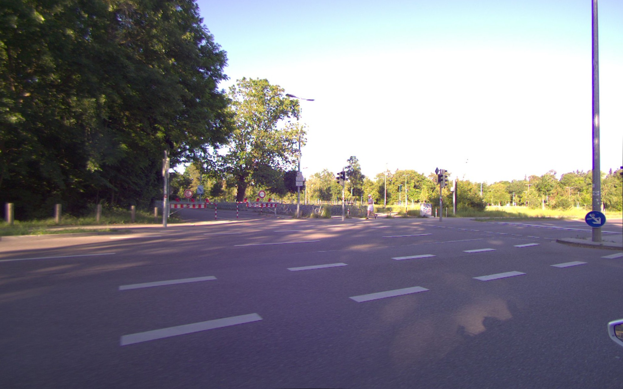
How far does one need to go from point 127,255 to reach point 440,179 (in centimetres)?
2000

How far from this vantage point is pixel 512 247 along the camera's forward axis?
10.3m

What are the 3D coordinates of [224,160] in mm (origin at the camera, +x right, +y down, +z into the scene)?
(-17550, -6803, 62940)

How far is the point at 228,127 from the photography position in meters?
27.2

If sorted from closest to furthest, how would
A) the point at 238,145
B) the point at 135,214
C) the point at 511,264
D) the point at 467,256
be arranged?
1. the point at 511,264
2. the point at 467,256
3. the point at 135,214
4. the point at 238,145

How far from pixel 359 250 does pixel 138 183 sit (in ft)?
56.5

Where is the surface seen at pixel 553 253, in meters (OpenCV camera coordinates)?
(6.91, 1.58, 9.23)

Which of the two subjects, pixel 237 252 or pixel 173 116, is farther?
pixel 173 116

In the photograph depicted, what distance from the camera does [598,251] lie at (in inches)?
388

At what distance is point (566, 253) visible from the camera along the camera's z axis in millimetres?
9268

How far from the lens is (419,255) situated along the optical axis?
8.23m

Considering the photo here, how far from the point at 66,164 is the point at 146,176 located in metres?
4.29

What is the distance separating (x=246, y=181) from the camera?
2397 inches

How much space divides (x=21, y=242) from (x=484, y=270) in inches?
453

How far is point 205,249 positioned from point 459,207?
32.0 meters

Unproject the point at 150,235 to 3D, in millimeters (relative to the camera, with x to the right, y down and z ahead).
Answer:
(-5405, 1218, 10581)

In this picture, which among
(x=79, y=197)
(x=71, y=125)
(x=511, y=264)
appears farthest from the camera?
(x=79, y=197)

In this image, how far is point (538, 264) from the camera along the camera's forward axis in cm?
761

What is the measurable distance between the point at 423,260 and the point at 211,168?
6256 cm

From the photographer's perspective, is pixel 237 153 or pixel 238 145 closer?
pixel 237 153

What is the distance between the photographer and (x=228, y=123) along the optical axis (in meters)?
25.6

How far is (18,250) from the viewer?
24.3 feet

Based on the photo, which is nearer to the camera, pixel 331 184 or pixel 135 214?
pixel 135 214
